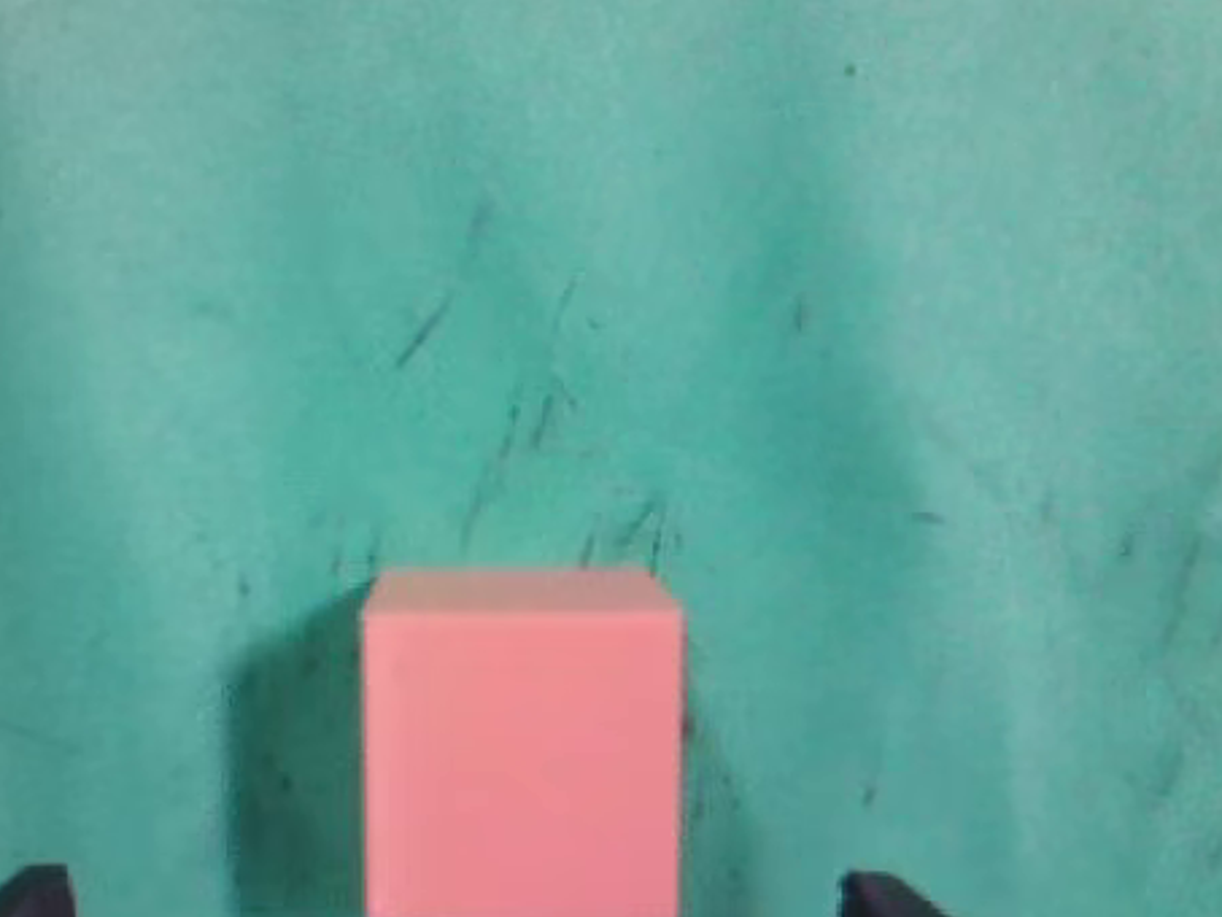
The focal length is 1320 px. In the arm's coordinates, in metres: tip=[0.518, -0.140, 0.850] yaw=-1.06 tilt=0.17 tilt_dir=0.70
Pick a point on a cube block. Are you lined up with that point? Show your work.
Cube block: pixel (527, 745)
Spot straight below the gripper: (449, 854)
Gap right in the picture ≈ 0.007 m
Gap up in the picture ≈ 0.010 m
Picture right, in the arm's axes = (cos(yaw), sin(yaw)) = (cos(-1.06), sin(-1.06)) = (0.489, -0.872)
Picture up, in the arm's axes = (-sin(yaw), cos(yaw)) = (0.872, 0.489)
Move = gap right × picture right + gap up × picture up = 0.007 × (0.489, -0.872) + 0.010 × (0.872, 0.489) = (0.012, -0.001) m
Goal = tip + move = (0.518, -0.140) + (0.012, -0.001) = (0.530, -0.141) m
Distance to move = √(0.012² + (-0.001)²) = 0.012 m
Lined up (within 0.02 m)? 0.012 < 0.02, so yes
